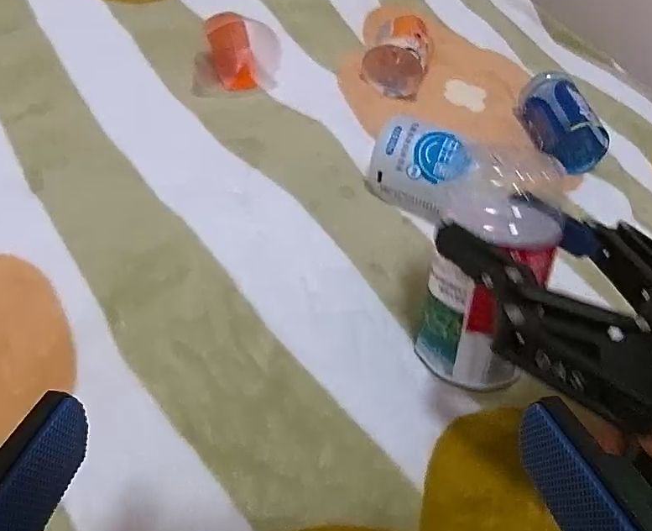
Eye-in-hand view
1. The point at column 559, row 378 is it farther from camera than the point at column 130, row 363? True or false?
False.
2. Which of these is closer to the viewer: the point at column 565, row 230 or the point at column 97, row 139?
The point at column 565, row 230.
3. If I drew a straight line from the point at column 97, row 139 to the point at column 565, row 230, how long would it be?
12.4 in.
